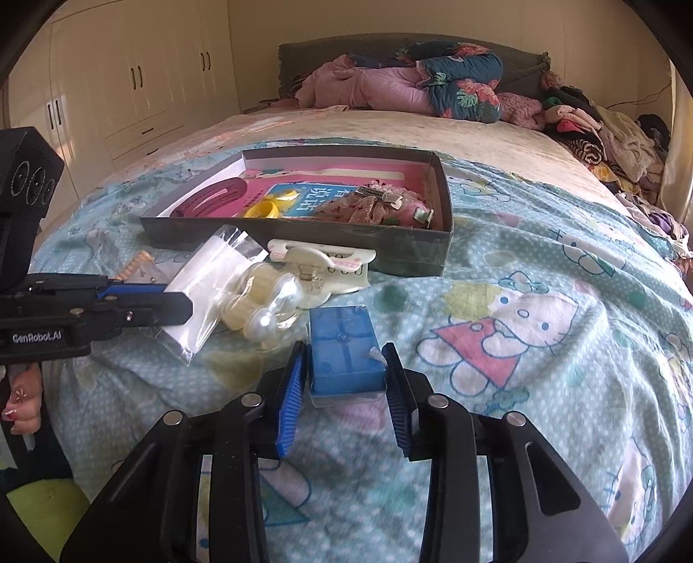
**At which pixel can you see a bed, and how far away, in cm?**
(541,269), 18 cm

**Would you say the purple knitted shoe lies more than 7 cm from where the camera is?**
I don't see the purple knitted shoe anywhere in the frame.

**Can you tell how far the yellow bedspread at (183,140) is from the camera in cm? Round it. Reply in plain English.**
I can't tell, because I don't see any yellow bedspread.

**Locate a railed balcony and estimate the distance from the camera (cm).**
I can't spot any railed balcony.

